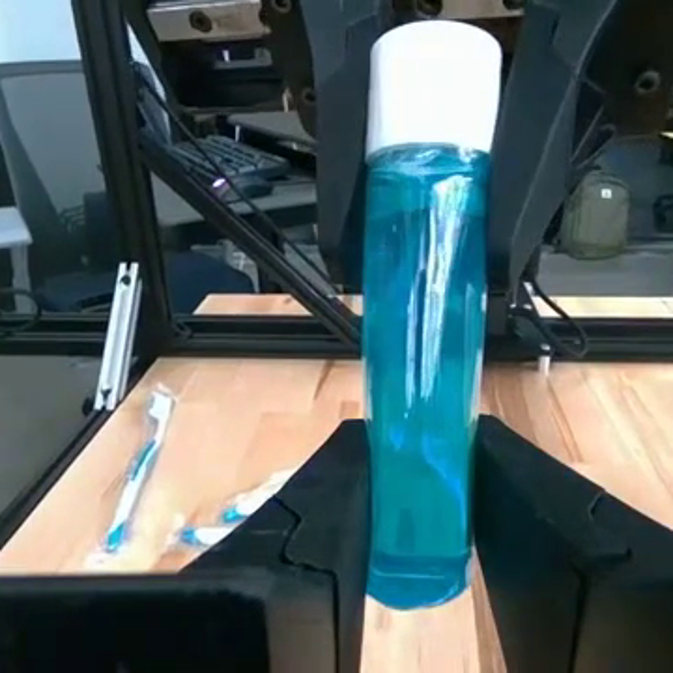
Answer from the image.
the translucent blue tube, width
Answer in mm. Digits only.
18
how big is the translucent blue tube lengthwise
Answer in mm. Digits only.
70
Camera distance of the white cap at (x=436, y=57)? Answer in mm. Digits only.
94
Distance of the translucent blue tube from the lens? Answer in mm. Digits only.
92
